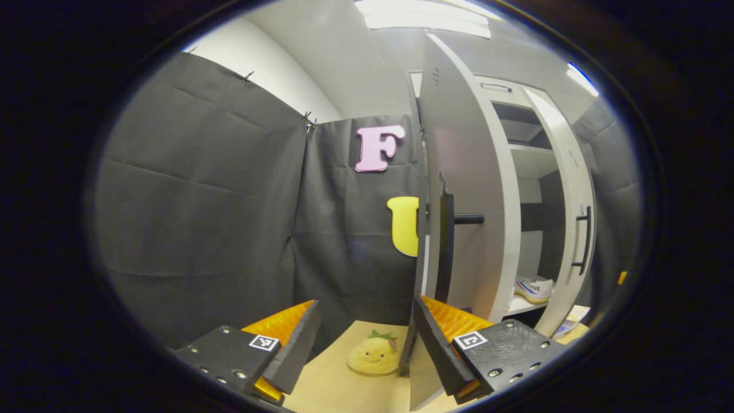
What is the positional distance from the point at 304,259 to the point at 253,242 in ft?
1.124

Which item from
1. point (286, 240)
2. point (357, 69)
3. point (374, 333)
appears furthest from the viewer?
point (357, 69)

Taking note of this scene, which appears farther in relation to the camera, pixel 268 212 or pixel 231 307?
pixel 268 212

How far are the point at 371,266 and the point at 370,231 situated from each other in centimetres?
22.1

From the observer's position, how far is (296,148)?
3.760 ft

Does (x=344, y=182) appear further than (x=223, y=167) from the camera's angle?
Yes

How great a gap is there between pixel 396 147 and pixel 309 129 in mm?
738

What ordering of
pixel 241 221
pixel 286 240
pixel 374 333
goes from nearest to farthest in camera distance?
pixel 374 333 → pixel 241 221 → pixel 286 240

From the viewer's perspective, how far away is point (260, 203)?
841 millimetres

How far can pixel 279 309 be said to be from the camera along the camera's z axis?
79.0cm

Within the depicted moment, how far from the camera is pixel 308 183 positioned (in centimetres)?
115.9

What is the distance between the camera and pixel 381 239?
98.7 cm

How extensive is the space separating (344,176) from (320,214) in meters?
0.306

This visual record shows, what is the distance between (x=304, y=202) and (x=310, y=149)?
0.468 meters

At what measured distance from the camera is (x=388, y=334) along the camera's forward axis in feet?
1.694

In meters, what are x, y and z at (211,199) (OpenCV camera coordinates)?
(-0.660, -0.043, 0.571)

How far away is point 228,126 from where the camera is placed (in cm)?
61.9

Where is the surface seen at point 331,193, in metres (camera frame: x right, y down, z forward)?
(-0.221, -0.108, 1.116)

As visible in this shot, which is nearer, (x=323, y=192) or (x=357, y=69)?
(x=323, y=192)

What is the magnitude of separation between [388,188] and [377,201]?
0.115 meters

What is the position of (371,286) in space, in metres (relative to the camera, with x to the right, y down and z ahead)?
(0.025, 0.483, 0.924)

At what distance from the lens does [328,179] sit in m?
1.149

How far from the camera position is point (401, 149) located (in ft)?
3.716
